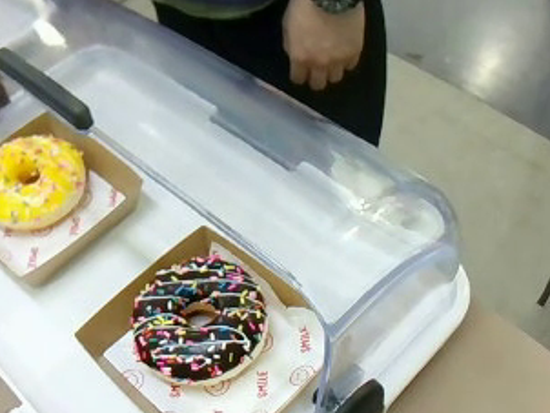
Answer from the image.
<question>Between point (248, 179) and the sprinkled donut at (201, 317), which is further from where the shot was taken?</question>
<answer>sprinkled donut at (201, 317)</answer>
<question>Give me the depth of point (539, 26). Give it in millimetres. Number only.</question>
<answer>2059</answer>
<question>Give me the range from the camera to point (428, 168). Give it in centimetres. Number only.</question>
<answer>170.3</answer>
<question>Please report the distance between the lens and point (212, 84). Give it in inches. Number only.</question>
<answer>15.7</answer>
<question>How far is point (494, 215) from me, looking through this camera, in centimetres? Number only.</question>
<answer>160.2</answer>
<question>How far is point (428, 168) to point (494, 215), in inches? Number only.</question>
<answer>8.5</answer>
